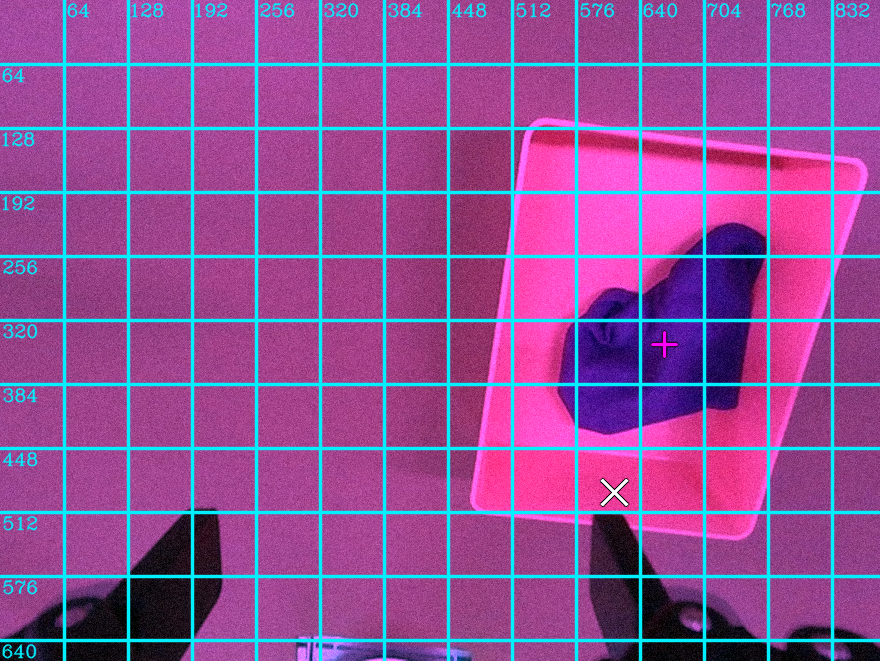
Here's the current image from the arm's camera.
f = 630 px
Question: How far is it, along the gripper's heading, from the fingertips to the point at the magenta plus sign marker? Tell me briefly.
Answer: Something like 37.0 centimetres.

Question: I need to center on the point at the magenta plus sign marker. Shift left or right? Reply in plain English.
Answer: Right for the point at the magenta plus sign marker.

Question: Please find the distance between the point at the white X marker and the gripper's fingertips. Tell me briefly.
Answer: Estimated at 44.7 centimetres.

